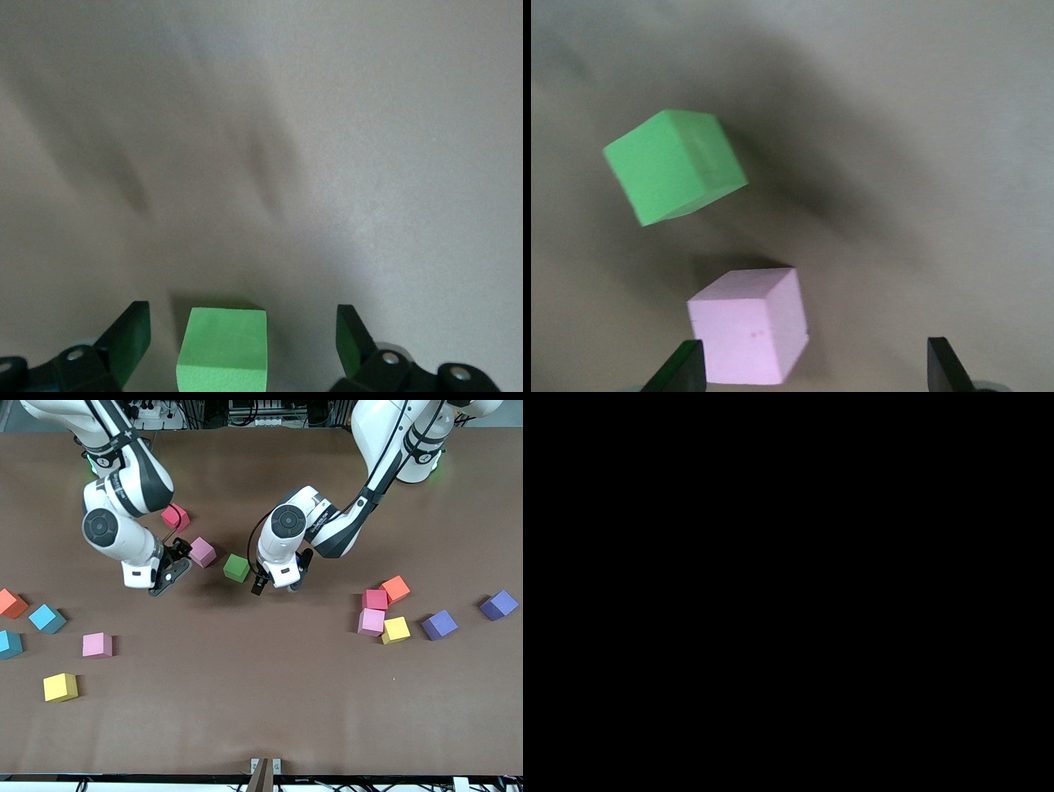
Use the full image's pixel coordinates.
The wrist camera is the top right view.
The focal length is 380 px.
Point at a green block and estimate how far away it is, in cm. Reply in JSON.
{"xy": [674, 165], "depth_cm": 22.6}
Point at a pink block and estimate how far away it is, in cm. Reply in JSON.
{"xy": [749, 325], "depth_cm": 24.5}
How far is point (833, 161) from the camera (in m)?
0.28
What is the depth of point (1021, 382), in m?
0.27
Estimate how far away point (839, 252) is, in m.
0.29
